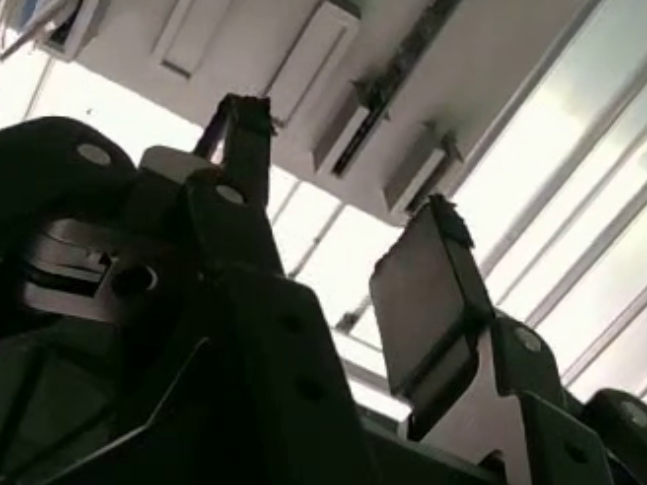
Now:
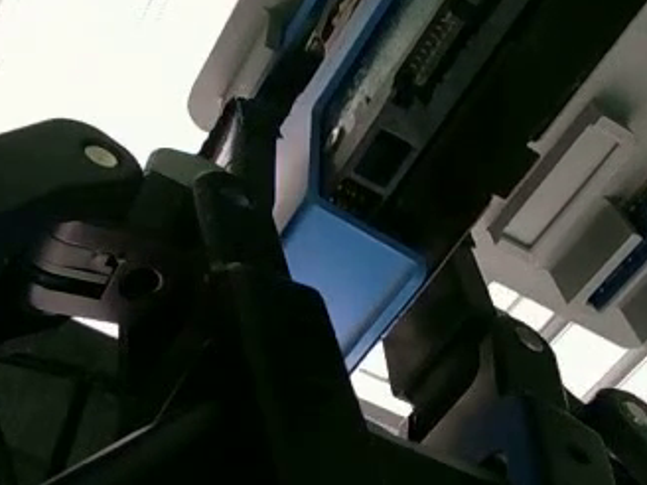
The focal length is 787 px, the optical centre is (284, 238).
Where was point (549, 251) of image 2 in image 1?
[309, 133]
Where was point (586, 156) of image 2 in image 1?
[321, 40]
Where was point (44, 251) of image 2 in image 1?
on the gripper
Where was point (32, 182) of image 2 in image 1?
on the gripper
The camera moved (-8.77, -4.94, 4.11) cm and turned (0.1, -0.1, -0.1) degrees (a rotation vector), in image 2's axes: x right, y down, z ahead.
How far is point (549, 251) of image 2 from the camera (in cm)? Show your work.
Match in image 1: (309, 133)
Lens distortion: small
With the camera's turn undone = (309, 133) rotated by (-0.1, 0.1, 0.1) degrees = (311, 134)
Shift in x = 311 - 549 = -238 px
Pixels from centre = 311 - 284 = 27 px
Depth = (focal length * move right - pixels from centre * move ahead) / shift = (787 * (-8.77) - 27 * 4.11) / (-238) = (-6901.99 - 110.97) / (-238) = -7012.96 / (-238) = 29.5 cm
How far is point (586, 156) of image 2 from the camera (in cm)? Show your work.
Match in image 1: (321, 40)
Lens distortion: small
With the camera's turn undone = (321, 40) rotated by (-0.1, 0.1, 0.1) degrees = (323, 42)
Shift in x = 323 - 586 = -263 px
Pixels from centre = 323 - 284 = 39 px
Depth = (focal length * move right - pixels from centre * move ahead) / shift = (787 * (-8.77) - 39 * 4.11) / (-263) = (-6901.99 - 160.29) / (-263) = -7062.28 / (-263) = 26.9 cm
